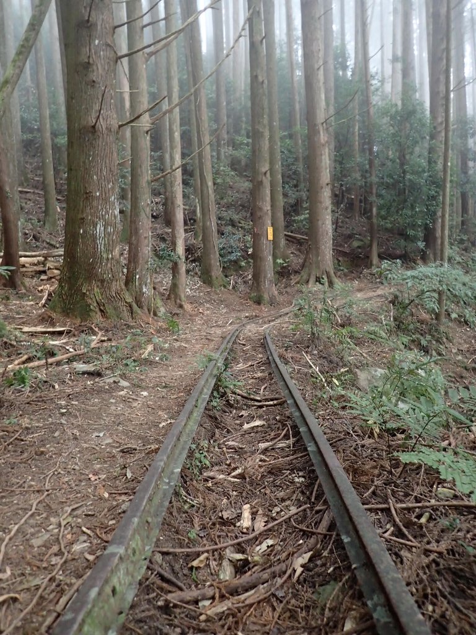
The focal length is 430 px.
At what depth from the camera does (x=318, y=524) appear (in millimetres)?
2279

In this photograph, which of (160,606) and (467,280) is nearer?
(160,606)

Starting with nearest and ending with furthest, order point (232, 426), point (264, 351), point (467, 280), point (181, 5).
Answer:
point (232, 426) → point (264, 351) → point (467, 280) → point (181, 5)

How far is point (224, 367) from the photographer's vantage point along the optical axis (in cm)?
547

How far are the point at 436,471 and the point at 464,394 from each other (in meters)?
0.70

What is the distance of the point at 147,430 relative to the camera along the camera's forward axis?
3.72 meters

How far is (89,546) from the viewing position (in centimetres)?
211

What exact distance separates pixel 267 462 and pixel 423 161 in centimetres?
1842

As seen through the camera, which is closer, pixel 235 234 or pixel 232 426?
pixel 232 426

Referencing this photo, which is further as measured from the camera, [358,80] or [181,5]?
[358,80]

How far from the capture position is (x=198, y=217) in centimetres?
1817

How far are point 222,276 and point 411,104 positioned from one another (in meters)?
11.7

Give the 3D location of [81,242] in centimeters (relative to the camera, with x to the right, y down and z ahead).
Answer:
(-256, -122, 696)

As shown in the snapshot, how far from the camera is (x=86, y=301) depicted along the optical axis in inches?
273

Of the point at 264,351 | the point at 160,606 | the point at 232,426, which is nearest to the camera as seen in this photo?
the point at 160,606

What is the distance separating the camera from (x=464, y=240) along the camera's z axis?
22562 mm

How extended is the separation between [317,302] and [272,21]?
47.3 feet

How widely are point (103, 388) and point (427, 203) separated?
17.5 m

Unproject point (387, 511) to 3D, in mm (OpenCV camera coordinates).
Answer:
(800, 1038, 2275)

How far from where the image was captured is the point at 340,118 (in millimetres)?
22875

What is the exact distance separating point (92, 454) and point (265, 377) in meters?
2.56

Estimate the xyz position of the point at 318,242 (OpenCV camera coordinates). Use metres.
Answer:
(2.80, -2.63, 14.85)

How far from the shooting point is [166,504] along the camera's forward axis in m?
2.30
